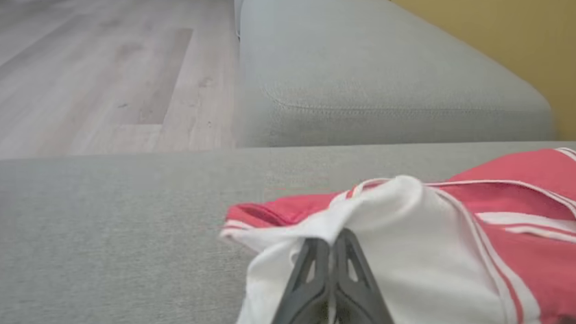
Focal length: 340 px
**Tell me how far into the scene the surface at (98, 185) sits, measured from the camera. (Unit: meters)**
0.275 m

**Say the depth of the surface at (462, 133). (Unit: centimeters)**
53.4 cm

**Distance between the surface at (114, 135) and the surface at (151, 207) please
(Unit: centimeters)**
93.9 cm

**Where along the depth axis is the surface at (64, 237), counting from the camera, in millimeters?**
224 mm

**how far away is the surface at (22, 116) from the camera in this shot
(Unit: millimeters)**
1174 mm

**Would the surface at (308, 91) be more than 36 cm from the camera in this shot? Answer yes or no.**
yes

